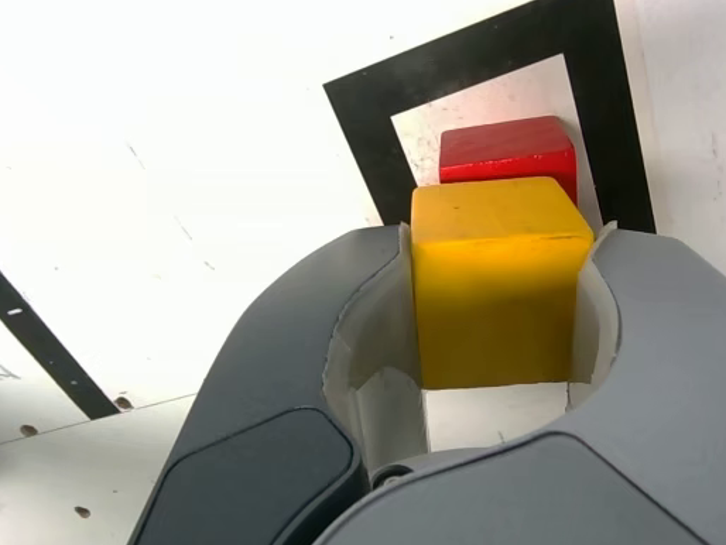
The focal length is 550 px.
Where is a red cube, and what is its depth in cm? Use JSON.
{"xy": [533, 147], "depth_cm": 16.0}
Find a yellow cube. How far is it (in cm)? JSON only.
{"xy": [500, 247], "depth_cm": 11.3}
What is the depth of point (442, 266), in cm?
11.6
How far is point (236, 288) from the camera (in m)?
0.24
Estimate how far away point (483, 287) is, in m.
0.12
